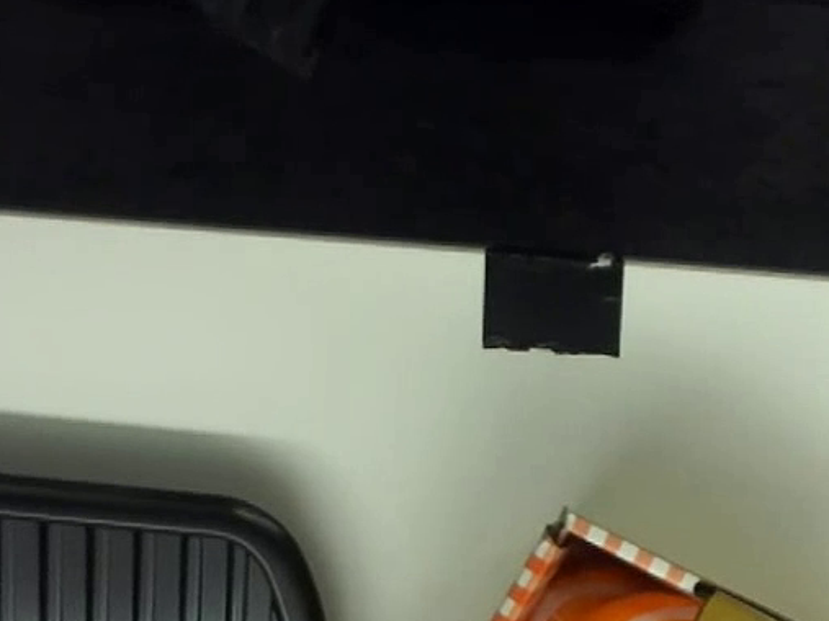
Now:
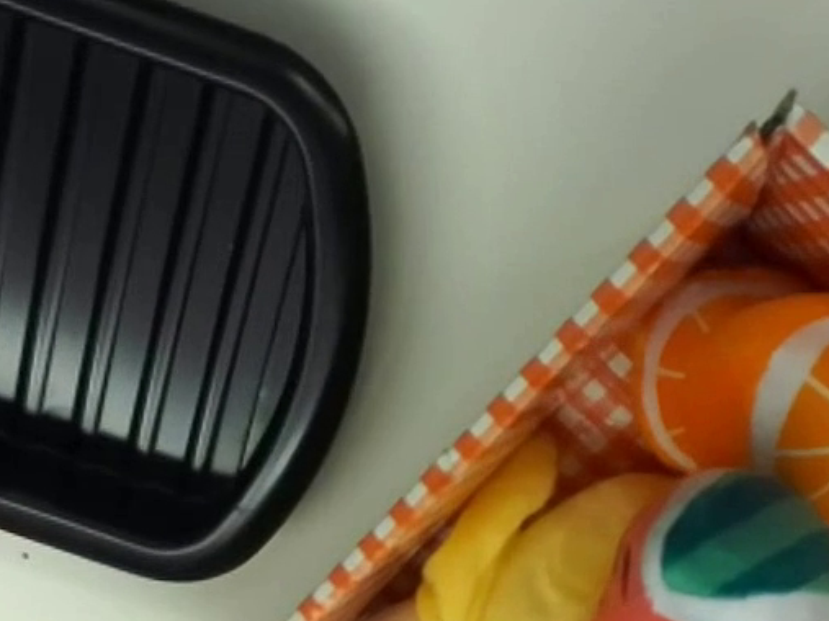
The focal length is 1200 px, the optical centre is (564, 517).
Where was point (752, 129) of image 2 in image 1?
[550, 530]
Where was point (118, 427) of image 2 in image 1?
out of view
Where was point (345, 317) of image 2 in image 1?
out of view
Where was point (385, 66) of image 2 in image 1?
[304, 483]
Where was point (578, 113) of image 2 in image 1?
[445, 483]
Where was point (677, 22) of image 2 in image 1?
[497, 410]
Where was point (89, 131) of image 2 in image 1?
[105, 572]
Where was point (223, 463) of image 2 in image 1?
out of view
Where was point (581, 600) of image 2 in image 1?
out of view
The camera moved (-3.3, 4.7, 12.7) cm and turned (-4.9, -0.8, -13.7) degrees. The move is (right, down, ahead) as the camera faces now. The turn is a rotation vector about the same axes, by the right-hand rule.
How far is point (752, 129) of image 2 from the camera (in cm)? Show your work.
In image 1: (550, 530)
Lens distortion: small
With the camera's turn undone = (550, 530) rotated by (4.9, 0.8, 13.7) degrees = (576, 426)
Shift in y = 426 - 129 = 297 px
Pixels from centre = 426 - 517 = -91 px
Depth = (focal length * move down - pixels from centre * move ahead) / shift = (1200 * 4.7 - (-91) * 12.7) / 297 = (5640 - (-1155.7)) / 297 = 6795.7 / 297 = 22.9 cm
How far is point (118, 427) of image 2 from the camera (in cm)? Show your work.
In image 1: out of view, so can't triangulate
Depth ≈ 35.7 cm
